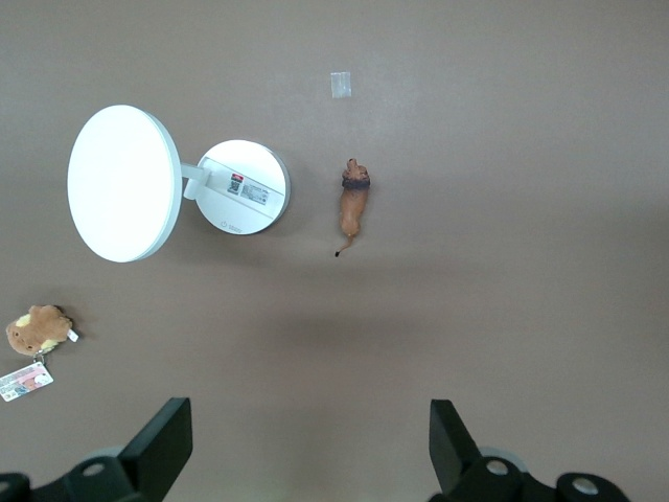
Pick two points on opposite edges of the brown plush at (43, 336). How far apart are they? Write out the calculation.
True size ≈ 5.8 cm
Opposite edges: (26, 315), (53, 348)
Apparent size = √((53 - 26)² + (348 - 315)²) = 43 px
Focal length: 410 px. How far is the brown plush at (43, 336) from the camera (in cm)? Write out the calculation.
Distance from the camera = focal length · true size / apparent size = 410 · 5.8 / 43 = 55.3 cm
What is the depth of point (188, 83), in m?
0.52
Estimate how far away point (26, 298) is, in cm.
58.3
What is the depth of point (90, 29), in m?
0.51
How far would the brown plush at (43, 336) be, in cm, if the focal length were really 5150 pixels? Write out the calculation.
Distance from the camera = focal length · true size / apparent size = 5150 · 5.8 / 43 = 694.7 cm
